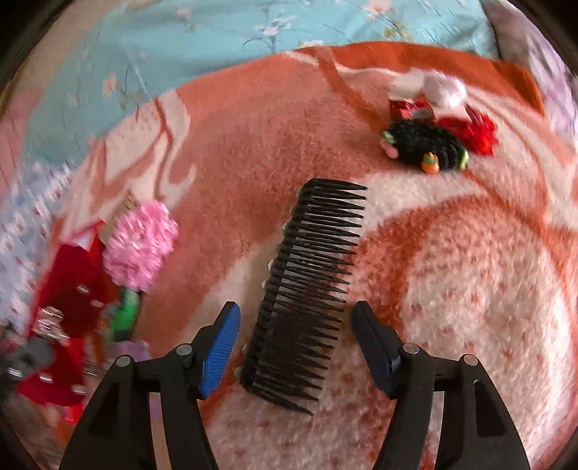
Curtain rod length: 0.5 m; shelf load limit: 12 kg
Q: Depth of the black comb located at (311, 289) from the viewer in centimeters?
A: ~12.2 centimeters
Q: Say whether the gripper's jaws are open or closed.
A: The gripper's jaws are open.
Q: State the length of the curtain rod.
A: 0.5 m
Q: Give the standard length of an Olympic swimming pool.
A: 50 metres
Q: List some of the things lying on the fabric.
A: A black comb-like object, a pink ruffled item, and small black, red and white fuzzy items.
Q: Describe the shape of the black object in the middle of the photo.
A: It is long and narrow, with a row of thin parallel teeth along it.
